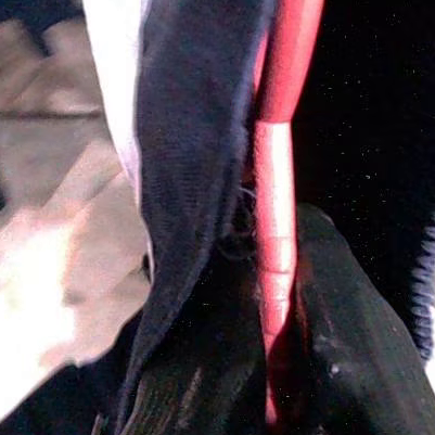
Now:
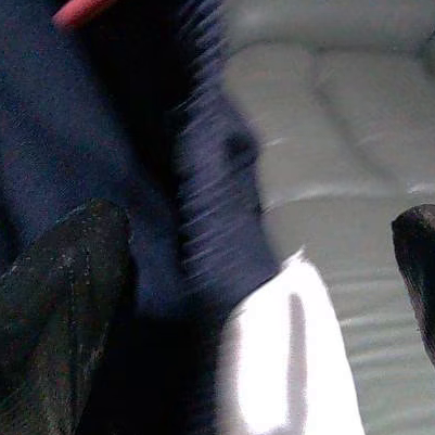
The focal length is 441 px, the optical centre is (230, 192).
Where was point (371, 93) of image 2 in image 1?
hidden
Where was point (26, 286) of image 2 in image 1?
on the gripper
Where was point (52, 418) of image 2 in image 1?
on the gripper
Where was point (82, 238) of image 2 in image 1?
on the gripper
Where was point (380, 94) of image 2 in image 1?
hidden
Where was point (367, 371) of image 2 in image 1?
hidden
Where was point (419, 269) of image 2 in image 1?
on the gripper
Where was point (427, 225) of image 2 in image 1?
on the gripper
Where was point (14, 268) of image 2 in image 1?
on the gripper
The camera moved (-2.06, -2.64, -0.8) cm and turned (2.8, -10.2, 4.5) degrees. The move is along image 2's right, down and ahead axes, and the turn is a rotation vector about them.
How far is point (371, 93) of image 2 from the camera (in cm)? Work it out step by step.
Match in image 1: hidden, so can't triangulate
Depth by eye ≈ 88.8 cm
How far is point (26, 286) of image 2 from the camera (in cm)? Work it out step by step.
Match in image 1: it moves with the camera, so can't triangulate
Depth by eye ≈ 6.7 cm
